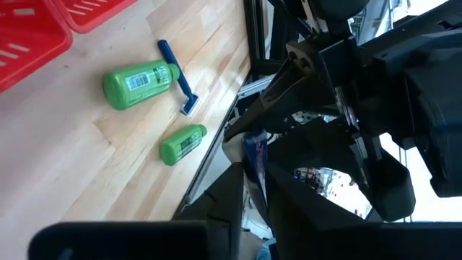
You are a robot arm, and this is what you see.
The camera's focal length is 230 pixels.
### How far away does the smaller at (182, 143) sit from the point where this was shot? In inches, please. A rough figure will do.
13 inches, roughly.

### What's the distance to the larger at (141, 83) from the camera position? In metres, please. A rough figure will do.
Close to 0.24 metres.

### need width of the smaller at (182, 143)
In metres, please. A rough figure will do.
It's about 0.04 metres across.

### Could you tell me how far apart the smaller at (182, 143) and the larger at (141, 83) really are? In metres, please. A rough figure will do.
0.12 metres

